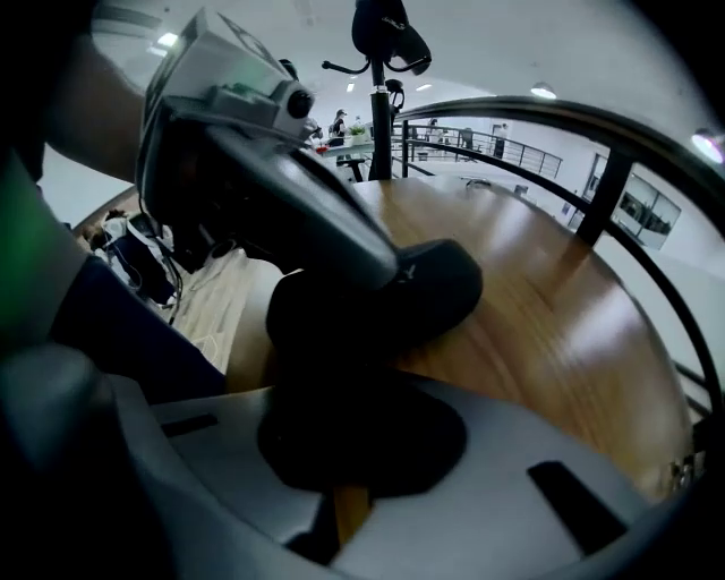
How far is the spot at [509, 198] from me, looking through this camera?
0.321 meters
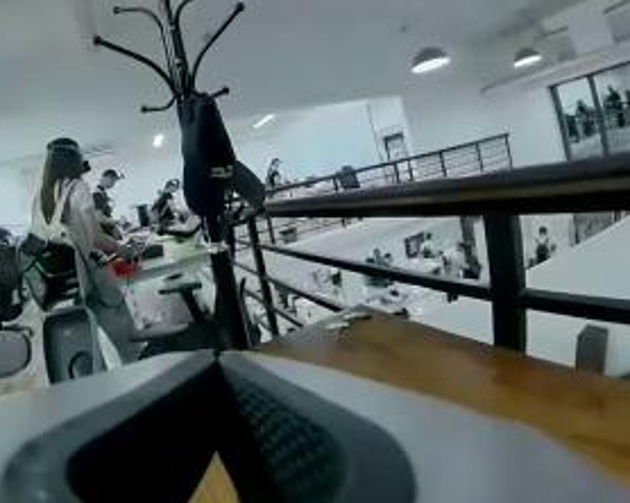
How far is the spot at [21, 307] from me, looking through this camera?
2.849 meters
